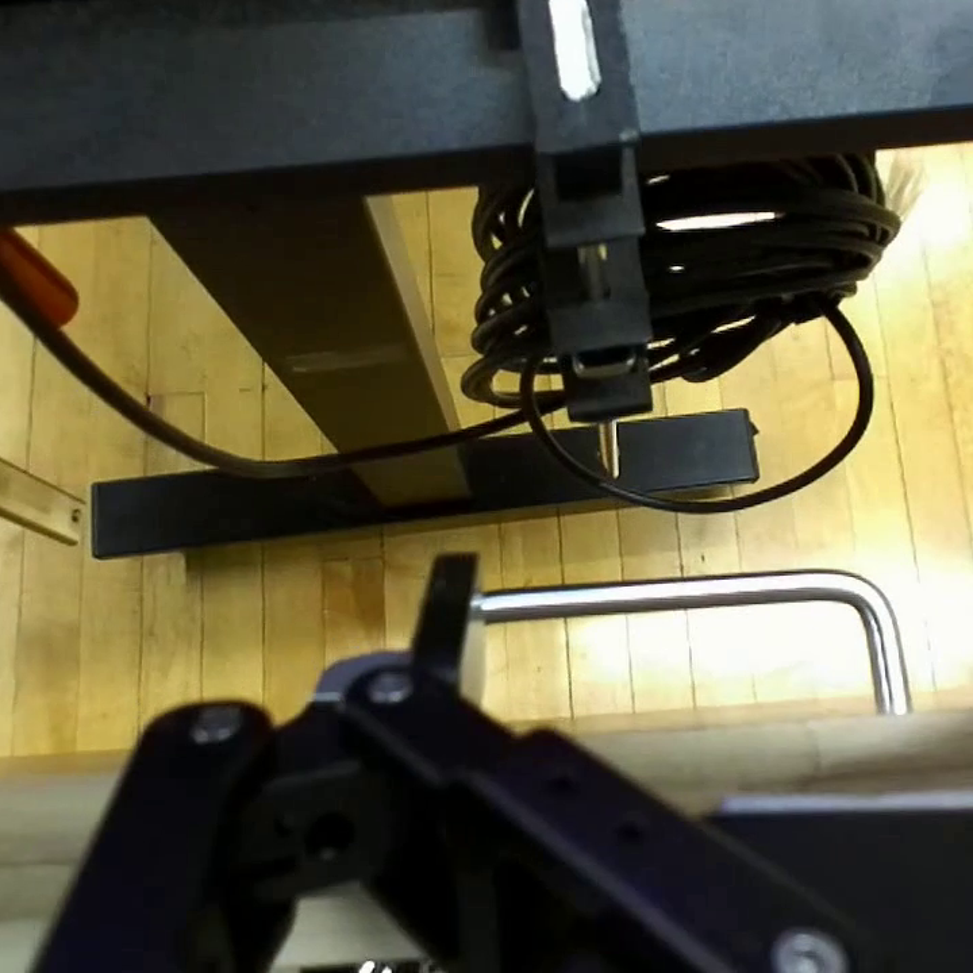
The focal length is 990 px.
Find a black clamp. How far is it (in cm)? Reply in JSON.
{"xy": [616, 387], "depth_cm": 25.2}
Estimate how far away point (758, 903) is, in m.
0.073
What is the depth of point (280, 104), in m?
0.197
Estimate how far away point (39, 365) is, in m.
1.008
